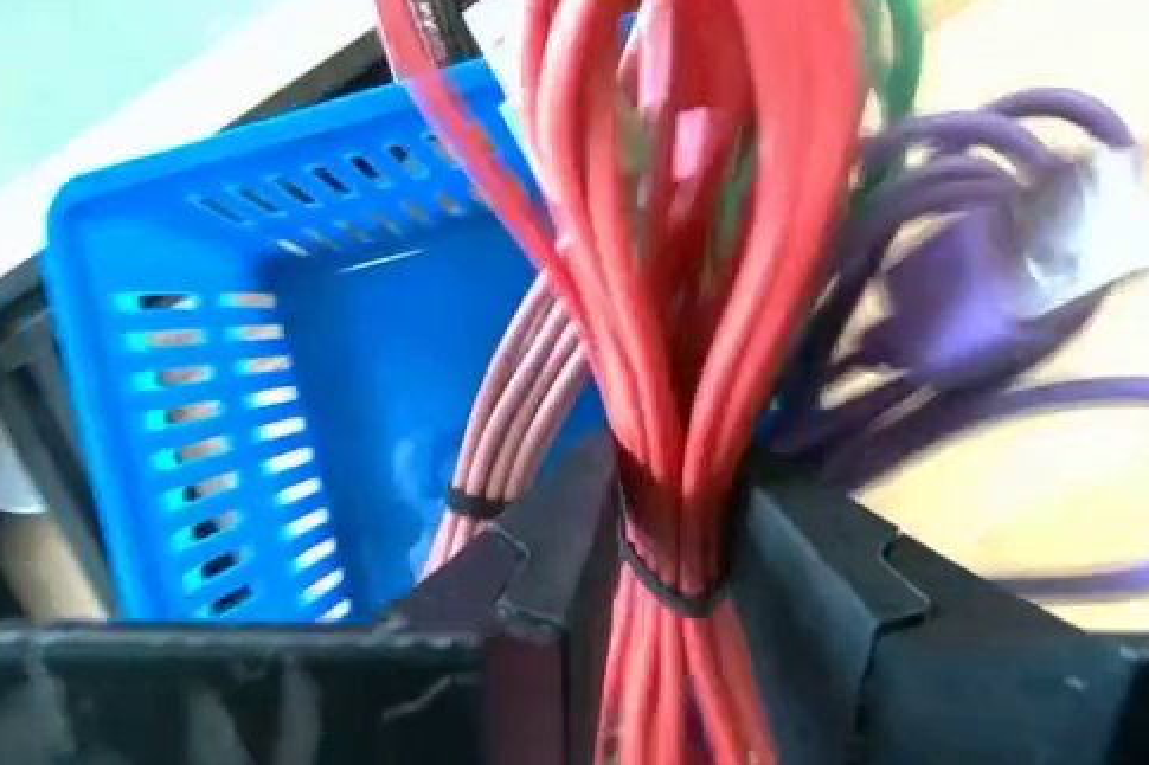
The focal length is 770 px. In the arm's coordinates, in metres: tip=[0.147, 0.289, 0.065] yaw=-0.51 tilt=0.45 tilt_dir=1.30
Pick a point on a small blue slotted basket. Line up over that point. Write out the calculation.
Small blue slotted basket: pixel (233, 391)
Going straight down, the gripper lands at: (675, 483)
Error right in the picture ≈ -0.093 m
Error up in the picture ≈ 0.014 m
Picture right, in the arm's axes = (cos(yaw), sin(yaw)) = (cos(-0.51), sin(-0.51)) = (0.873, -0.488)
Picture up, in the arm's axes = (-sin(yaw), cos(yaw)) = (0.488, 0.873)
Move = error right × picture right + error up × picture up = -0.093 × (0.873, -0.488) + 0.014 × (0.488, 0.873) = (-0.074, 0.058) m
Target = tip + move = (0.147, 0.289) + (-0.074, 0.058) = (0.073, 0.347) m
Distance to move = √((-0.074)² + 0.058²) = 0.094 m
Lined up to begin with (within 0.02 m)? 0.094 ≥ 0.02, so no
